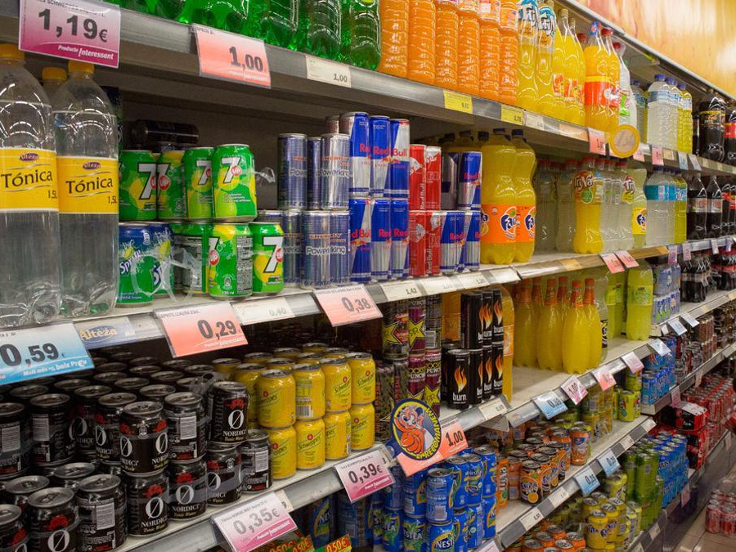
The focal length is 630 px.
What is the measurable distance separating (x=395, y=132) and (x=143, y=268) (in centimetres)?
77

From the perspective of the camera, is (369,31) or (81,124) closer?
(81,124)

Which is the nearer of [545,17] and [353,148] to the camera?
[353,148]

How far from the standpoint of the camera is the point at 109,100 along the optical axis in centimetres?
143

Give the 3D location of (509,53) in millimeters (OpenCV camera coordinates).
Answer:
(475, -743, 2085)

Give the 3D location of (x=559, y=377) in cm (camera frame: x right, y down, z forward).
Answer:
(82, 43, 265)

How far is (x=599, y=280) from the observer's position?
10.2 ft

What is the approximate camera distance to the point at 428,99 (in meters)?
1.65

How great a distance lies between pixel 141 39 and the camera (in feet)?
3.59

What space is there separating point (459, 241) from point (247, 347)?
759 millimetres

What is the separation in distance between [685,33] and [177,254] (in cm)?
380

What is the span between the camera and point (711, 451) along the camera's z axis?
4191 millimetres

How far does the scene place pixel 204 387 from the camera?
1.45 meters

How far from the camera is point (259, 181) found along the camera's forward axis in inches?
81.8

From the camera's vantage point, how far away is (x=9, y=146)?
1.12 metres

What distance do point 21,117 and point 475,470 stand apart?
157 centimetres

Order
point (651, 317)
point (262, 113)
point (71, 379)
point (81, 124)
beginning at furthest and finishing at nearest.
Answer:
point (651, 317), point (262, 113), point (71, 379), point (81, 124)

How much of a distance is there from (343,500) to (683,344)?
108 inches

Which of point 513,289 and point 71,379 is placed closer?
point 71,379

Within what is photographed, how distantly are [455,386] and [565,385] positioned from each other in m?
0.71

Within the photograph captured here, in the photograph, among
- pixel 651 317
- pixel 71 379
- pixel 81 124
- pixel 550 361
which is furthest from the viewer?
pixel 651 317

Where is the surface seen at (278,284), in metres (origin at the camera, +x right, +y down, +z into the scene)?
(-0.20, 0.02, 1.41)

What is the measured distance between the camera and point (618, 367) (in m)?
2.84
